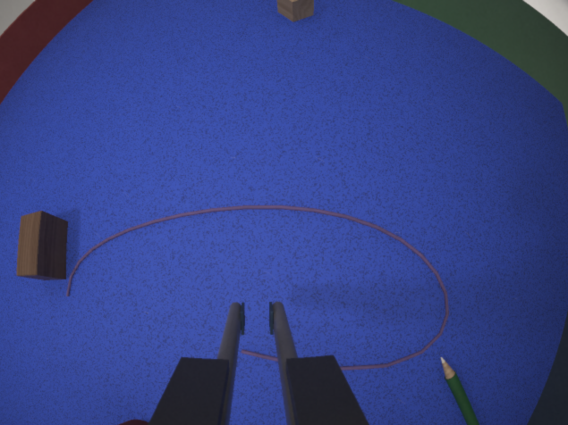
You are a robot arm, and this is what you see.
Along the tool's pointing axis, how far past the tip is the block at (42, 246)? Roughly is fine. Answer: Estimated 4 cm.
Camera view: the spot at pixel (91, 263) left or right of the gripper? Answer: Left, I think.
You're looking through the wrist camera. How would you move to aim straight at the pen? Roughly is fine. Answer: Move the gripper 17 cm to the right and 9 cm down.
